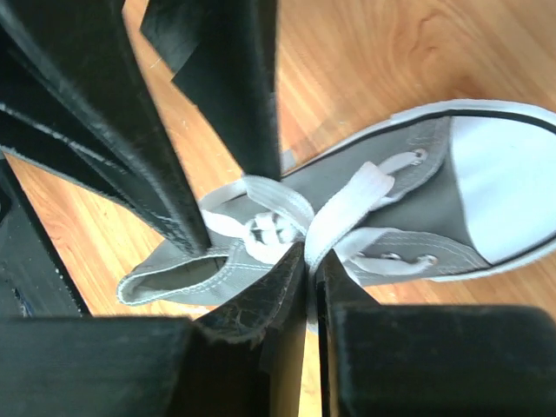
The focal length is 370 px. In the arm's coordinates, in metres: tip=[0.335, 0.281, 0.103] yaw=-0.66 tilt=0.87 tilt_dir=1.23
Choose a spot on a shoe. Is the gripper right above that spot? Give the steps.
Shoe: pixel (460, 188)
Where the gripper would land: (369, 225)
Offset right in the image ≈ 0.054 m
Offset up in the image ≈ 0.024 m
Image right, in the arm's axes = (cos(yaw), sin(yaw)) = (cos(-0.66), sin(-0.66)) = (0.790, -0.613)
Image up, in the arm's axes = (-sin(yaw), cos(yaw)) = (0.613, 0.790)
Move = offset right * image right + offset up * image up = 0.054 * (0.790, -0.613) + 0.024 * (0.613, 0.790) = (0.057, -0.014) m
Target = tip + move = (0.335, 0.281) + (0.057, -0.014) = (0.392, 0.267) m
Length of the move = sqrt(0.057^2 + (-0.014)^2) = 0.059 m
Lined up (within 0.02 m)? 0.059 >= 0.02, so no
